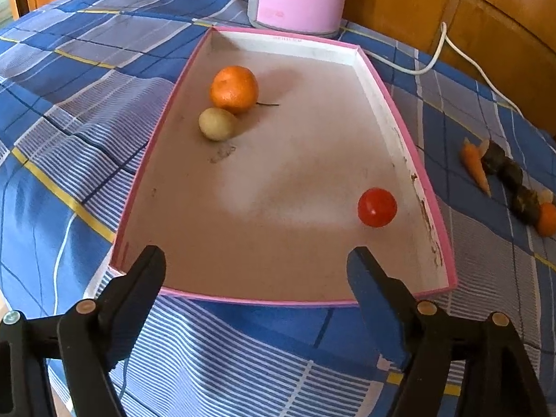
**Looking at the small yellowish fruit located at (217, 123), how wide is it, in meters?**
Around 0.029 m.

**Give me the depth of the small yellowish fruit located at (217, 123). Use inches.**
Around 8.0 in.

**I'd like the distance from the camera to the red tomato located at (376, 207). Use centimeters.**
Around 16.3 cm.

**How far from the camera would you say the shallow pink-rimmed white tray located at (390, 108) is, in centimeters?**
Around 23.1 cm.

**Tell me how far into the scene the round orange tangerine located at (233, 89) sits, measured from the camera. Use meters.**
Around 0.217 m.

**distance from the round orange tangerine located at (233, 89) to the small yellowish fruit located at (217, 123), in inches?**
Around 1.4 in.

